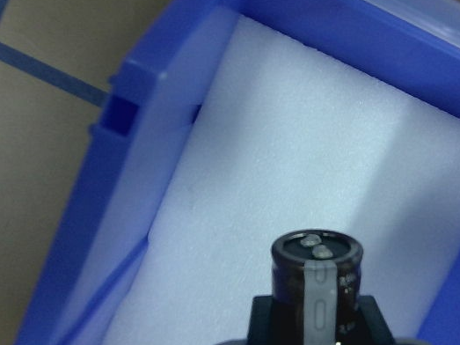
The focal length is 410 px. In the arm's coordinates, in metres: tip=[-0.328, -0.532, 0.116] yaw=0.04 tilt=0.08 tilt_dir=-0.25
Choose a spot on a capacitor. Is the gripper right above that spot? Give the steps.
Capacitor: pixel (317, 262)
Going straight down, the gripper lands at: (313, 320)
Gap right in the image ~ -0.003 m
Gap up in the image ~ 0.032 m
Image right, in the arm's axes = (cos(yaw), sin(yaw)) = (cos(0.04), sin(0.04)) = (0.999, 0.040)
Image up, in the arm's axes = (-sin(yaw), cos(yaw)) = (-0.040, 0.999)
Move = gap right * image right + gap up * image up = -0.003 * (0.999, 0.040) + 0.032 * (-0.040, 0.999) = (-0.004, 0.032) m
Target = tip + move = (-0.328, -0.532) + (-0.004, 0.032) = (-0.332, -0.500) m
Length of the move = sqrt((-0.004)**2 + 0.032**2) = 0.032 m
Lined up (within 0.02 m)? 0.032 >= 0.02, so no
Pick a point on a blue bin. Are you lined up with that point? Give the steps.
Blue bin: pixel (354, 9)
Going straight down, the gripper lands at: (313, 320)
Gap right in the image ~ 0.029 m
Gap up in the image ~ 0.132 m
Image right, in the arm's axes = (cos(yaw), sin(yaw)) = (cos(0.04), sin(0.04)) = (0.999, 0.040)
Image up, in the arm's axes = (-sin(yaw), cos(yaw)) = (-0.040, 0.999)
Move = gap right * image right + gap up * image up = 0.029 * (0.999, 0.040) + 0.132 * (-0.040, 0.999) = (0.024, 0.133) m
Target = tip + move = (-0.328, -0.532) + (0.024, 0.133) = (-0.304, -0.399) m
Length of the move = sqrt(0.024**2 + 0.133**2) = 0.135 m
Lined up (within 0.02 m)? 0.135 >= 0.02, so no
